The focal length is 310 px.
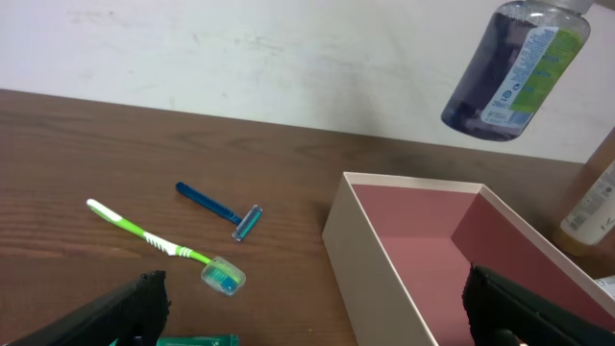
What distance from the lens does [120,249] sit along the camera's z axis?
0.298 metres

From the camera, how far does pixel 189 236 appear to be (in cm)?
33.2

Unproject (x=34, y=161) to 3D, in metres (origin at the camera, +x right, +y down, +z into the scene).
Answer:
(-0.336, -0.015, 0.375)

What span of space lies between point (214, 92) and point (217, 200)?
0.853 feet

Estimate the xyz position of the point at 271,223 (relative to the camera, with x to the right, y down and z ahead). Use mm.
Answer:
(-47, 60, 378)

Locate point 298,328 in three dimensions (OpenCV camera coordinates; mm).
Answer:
(-10, 135, 272)

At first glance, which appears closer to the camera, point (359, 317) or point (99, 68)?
point (359, 317)

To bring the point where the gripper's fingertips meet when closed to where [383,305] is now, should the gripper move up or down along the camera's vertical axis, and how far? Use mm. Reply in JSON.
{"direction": "down", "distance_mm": 66}

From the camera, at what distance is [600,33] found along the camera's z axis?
0.657 meters

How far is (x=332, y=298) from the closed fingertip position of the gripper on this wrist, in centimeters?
23.1

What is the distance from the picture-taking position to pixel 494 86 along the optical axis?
25.6 centimetres

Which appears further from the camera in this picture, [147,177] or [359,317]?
[147,177]

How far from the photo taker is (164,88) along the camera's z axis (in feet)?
1.799

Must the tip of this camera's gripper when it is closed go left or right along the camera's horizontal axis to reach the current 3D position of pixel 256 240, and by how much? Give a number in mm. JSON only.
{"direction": "left", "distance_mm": 60}

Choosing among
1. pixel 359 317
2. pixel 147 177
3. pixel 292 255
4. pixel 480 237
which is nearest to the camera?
pixel 359 317

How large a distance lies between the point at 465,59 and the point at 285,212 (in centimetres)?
50.1

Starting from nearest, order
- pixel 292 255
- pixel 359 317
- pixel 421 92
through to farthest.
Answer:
pixel 359 317 → pixel 292 255 → pixel 421 92

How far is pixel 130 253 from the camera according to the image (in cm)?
29.7

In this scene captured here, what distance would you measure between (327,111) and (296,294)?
16.42 inches

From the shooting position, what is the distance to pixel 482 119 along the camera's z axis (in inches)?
10.70

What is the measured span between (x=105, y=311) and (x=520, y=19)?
29.5 cm

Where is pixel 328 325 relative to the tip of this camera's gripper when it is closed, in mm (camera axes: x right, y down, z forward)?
(17, 103, 185)

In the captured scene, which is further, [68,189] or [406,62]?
[406,62]

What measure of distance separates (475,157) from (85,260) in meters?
0.752

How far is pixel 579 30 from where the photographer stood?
0.227 metres

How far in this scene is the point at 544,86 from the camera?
0.817ft

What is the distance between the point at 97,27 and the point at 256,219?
1.314 feet
